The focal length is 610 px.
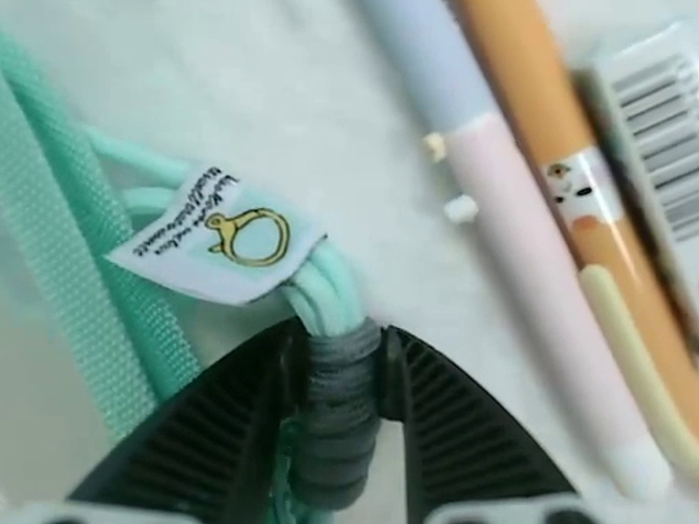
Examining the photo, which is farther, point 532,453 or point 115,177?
point 115,177

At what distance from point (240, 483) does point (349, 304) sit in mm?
44

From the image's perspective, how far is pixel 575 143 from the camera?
10.8cm

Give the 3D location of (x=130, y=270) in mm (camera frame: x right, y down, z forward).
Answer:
(-40, 1, 115)

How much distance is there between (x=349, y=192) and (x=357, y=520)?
80 millimetres

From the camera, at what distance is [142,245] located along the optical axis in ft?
0.381

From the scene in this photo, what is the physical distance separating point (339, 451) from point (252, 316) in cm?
3.4

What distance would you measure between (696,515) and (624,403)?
1.48 inches

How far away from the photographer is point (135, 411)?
111 millimetres

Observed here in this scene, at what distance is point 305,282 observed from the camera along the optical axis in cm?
12.1

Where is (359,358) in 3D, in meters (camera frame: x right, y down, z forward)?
(0.002, 0.019, 0.122)

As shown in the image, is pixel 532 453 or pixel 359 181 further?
pixel 359 181

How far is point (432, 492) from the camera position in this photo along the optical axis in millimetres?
86

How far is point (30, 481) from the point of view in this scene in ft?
0.534

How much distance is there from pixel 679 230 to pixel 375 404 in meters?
0.065

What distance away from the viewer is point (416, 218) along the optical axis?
12.5 cm

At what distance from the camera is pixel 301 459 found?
125 mm

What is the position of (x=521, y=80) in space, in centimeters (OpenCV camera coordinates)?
(3.0, -3.2, 10.7)

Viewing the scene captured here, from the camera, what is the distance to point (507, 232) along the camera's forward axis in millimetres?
115

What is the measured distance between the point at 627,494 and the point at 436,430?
2.26 inches
